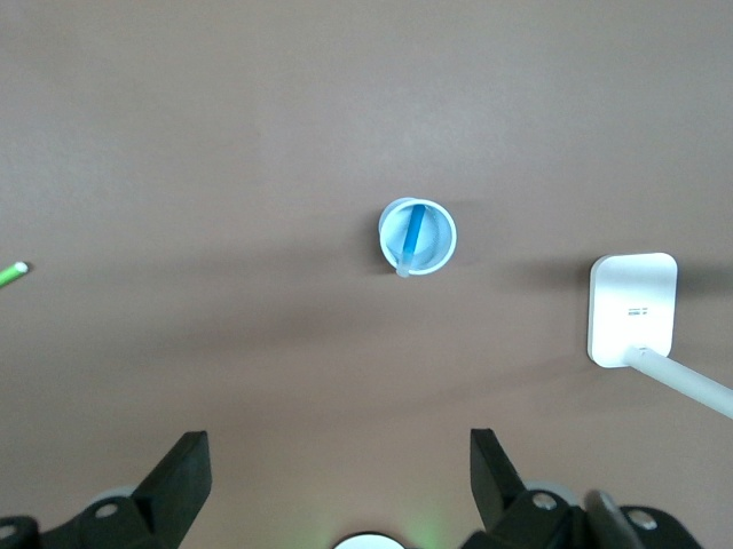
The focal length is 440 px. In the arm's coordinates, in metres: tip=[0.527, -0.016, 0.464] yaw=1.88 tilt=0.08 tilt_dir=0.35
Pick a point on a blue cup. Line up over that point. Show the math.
Blue cup: pixel (443, 237)
Spot straight below the gripper: (356, 254)
Error right in the picture ≈ 0.111 m
Error up in the picture ≈ 0.029 m
Picture right, in the arm's axes = (cos(yaw), sin(yaw)) = (cos(1.88), sin(1.88)) = (-0.304, 0.953)
Picture up, in the arm's axes = (-sin(yaw), cos(yaw)) = (-0.953, -0.304)
Move = error right × picture right + error up × picture up = 0.111 × (-0.304, 0.953) + 0.029 × (-0.953, -0.304) = (-0.061, 0.097) m
Target = tip + move = (0.527, -0.016) + (-0.061, 0.097) = (0.466, 0.081) m
Distance to move = √((-0.061)² + 0.097²) = 0.115 m
Lined up already (within 0.02 m)? 0.115 ≥ 0.02, so no
